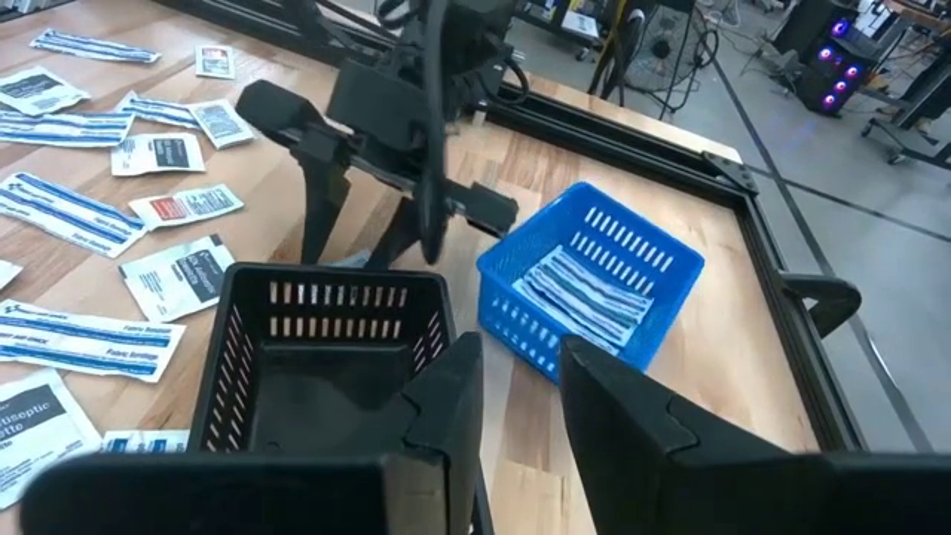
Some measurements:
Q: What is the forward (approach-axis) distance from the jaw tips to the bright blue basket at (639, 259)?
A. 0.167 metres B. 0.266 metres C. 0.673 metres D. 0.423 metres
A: B
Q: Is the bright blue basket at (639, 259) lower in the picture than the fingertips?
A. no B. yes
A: A
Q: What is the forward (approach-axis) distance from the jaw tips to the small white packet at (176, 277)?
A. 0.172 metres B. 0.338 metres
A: A
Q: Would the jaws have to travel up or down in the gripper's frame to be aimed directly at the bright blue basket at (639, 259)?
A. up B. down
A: B
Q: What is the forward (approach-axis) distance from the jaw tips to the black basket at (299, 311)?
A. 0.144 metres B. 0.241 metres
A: A
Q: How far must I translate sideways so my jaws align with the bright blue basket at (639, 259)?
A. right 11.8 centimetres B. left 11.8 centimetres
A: A
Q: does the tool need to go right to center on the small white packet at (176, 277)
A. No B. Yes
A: A
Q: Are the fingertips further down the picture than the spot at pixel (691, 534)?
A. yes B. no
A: B
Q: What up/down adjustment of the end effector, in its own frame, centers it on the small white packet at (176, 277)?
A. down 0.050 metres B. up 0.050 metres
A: A
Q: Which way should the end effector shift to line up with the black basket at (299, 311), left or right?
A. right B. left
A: B
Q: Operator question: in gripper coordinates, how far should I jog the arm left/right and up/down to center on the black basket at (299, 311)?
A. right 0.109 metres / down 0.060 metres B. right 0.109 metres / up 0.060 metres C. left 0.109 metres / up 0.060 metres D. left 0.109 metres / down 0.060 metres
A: D
